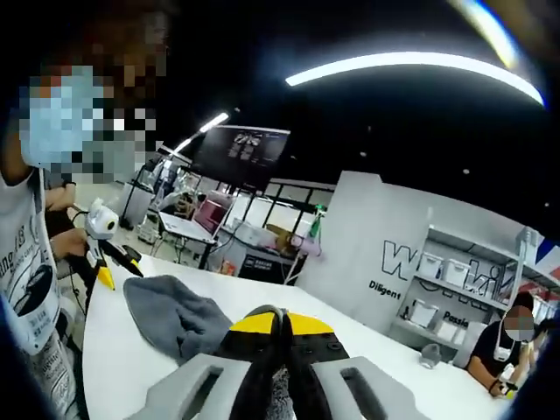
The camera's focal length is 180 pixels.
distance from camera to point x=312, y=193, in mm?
4211 millimetres
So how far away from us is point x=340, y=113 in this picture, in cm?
219.4 centimetres
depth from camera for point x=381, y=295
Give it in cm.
220.8 centimetres
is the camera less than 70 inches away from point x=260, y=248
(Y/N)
N
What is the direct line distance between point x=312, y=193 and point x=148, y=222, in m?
3.586 metres
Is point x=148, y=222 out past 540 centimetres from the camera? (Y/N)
N
